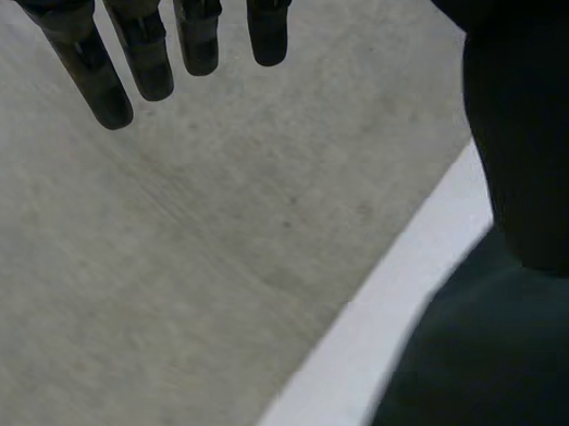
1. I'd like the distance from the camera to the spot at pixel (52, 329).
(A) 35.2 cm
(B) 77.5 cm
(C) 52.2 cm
C
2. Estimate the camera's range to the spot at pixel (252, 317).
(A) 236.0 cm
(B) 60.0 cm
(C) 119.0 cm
B
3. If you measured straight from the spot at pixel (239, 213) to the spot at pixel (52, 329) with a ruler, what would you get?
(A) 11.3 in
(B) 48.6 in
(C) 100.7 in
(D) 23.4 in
A
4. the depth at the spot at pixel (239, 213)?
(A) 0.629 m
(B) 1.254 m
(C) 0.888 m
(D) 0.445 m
A
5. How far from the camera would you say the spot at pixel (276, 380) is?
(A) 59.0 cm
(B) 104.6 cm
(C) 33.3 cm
A
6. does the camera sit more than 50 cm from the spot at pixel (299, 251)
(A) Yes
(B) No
A
